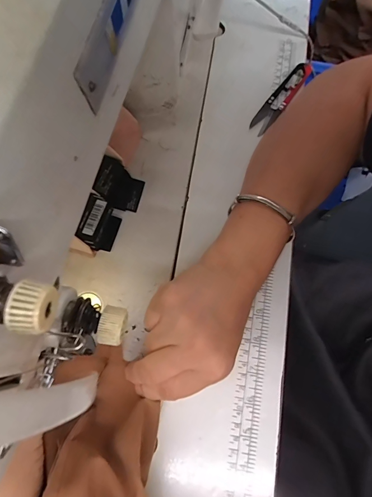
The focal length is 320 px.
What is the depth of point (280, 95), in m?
0.363
